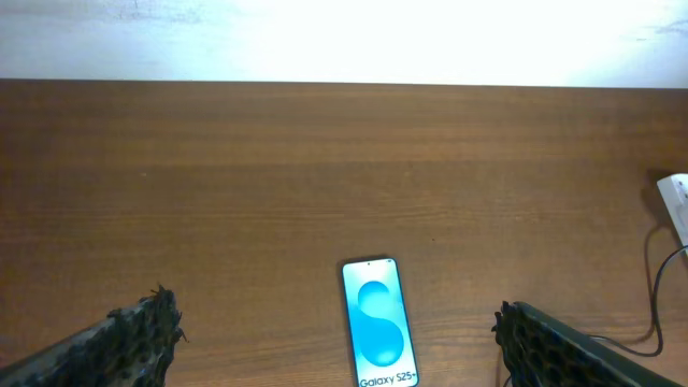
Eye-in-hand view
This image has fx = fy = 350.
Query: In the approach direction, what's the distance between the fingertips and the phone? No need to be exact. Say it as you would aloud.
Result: Two hundred fifty-seven millimetres.
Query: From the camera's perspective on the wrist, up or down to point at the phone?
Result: Down.
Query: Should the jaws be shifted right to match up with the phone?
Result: Yes.
